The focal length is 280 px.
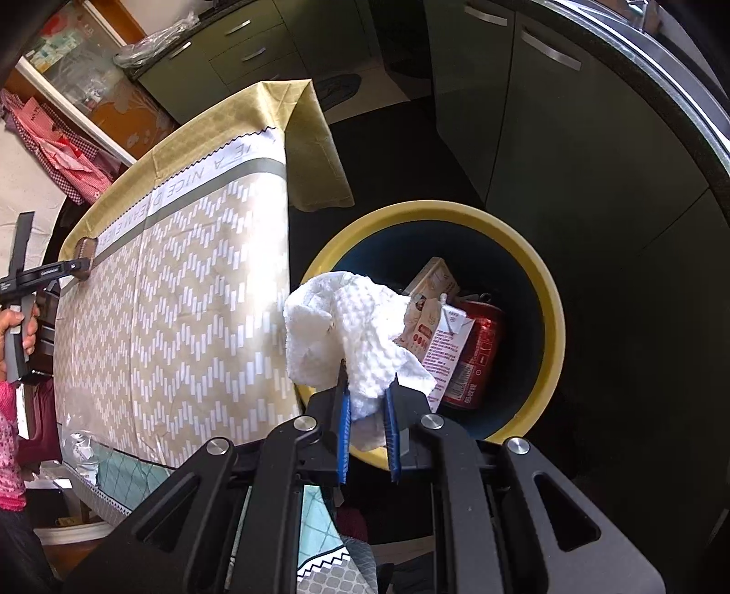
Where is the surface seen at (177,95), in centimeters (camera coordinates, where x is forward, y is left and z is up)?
(106.2, 111.5, 123.7)

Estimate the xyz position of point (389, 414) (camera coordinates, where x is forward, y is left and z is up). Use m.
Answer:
(0.084, -0.008, -0.035)

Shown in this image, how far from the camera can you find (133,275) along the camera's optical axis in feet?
0.848

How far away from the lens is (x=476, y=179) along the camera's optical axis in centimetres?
82.0

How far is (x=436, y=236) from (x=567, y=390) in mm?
676

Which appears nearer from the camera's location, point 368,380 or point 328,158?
point 368,380

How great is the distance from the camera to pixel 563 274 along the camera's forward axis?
0.509 metres

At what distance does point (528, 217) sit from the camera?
58.3cm

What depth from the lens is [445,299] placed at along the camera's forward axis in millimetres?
296

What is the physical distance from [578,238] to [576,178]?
0.399ft

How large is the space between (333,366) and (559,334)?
0.180 m

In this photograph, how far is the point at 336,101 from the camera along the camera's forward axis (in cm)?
128.4

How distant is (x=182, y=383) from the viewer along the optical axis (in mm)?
201

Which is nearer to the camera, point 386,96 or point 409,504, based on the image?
point 409,504

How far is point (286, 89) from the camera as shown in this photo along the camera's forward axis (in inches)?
11.06

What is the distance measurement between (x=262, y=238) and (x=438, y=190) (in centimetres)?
86.2

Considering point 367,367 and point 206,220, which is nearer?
point 367,367

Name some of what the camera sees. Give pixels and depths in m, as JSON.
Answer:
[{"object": "crumpled white paper towel", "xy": [351, 338], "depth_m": 0.110}, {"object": "yellow-rimmed trash bin", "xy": [554, 320], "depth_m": 0.190}, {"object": "red can", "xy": [479, 352], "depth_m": 0.258}]
